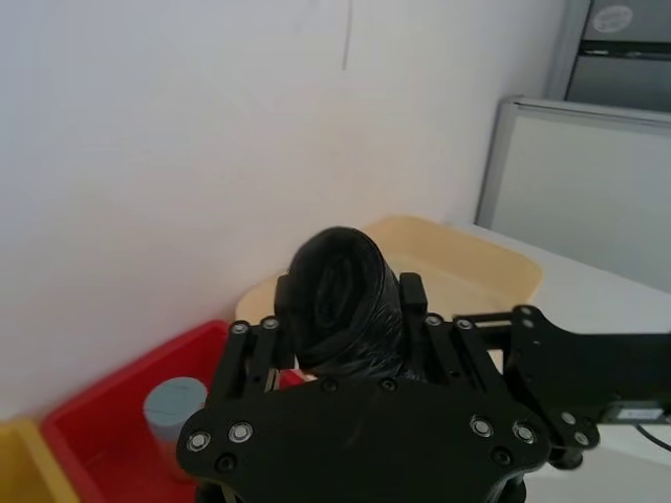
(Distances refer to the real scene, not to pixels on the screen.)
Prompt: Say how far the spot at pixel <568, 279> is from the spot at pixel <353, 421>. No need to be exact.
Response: The distance is about 73 centimetres.

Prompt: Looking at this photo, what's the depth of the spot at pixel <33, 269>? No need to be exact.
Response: The camera is 31 centimetres from the spot at pixel <33, 269>.

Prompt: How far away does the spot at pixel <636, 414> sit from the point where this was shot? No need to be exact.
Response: Roughly 20 centimetres.

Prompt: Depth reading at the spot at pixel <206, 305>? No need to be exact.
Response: It's 45 centimetres away.

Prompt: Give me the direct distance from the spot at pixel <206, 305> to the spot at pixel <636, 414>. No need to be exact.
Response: Estimated: 38 centimetres.

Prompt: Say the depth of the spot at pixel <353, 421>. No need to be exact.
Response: Estimated at 11 centimetres.

